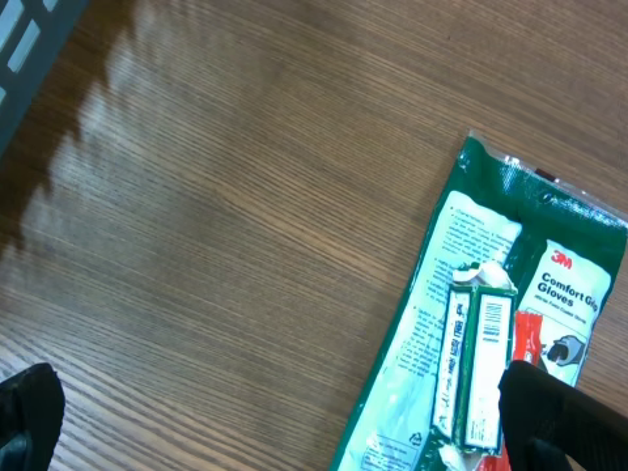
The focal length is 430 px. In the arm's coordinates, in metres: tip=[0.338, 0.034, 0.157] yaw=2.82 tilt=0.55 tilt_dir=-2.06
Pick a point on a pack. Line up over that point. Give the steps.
Pack: pixel (516, 221)
Where the gripper would land: (255, 314)
Error right in the image ≈ 0.168 m
Error up in the image ≈ 0.060 m
Image right, in the arm's axes = (cos(yaw), sin(yaw)) = (cos(2.82), sin(2.82)) = (-0.949, 0.316)
Image up, in the arm's axes = (-sin(yaw), cos(yaw)) = (-0.316, -0.949)
Move = error right * image right + error up * image up = 0.168 * (-0.949, 0.316) + 0.060 * (-0.316, -0.949) = (-0.178, -0.004) m
Target = tip + move = (0.338, 0.034) + (-0.178, -0.004) = (0.160, 0.030) m
Distance to move = sqrt((-0.178)^2 + (-0.004)^2) = 0.178 m
Lined up to begin with (within 0.02 m)? 0.178 >= 0.02, so no
